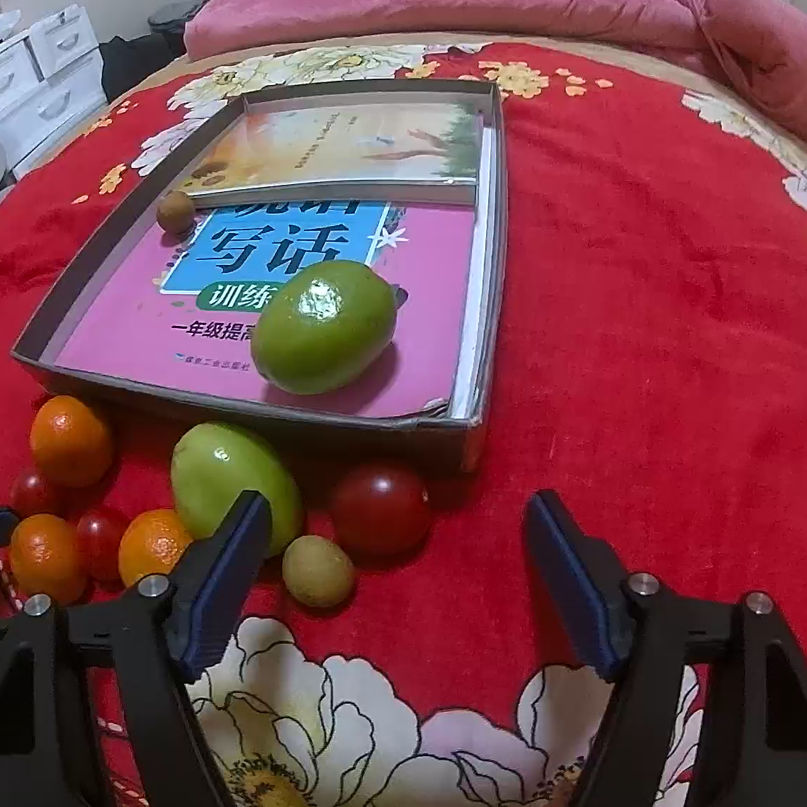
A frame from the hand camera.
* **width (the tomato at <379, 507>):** 3.0 cm.
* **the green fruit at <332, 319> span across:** 5.2 cm.
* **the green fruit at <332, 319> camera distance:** 13.8 cm.
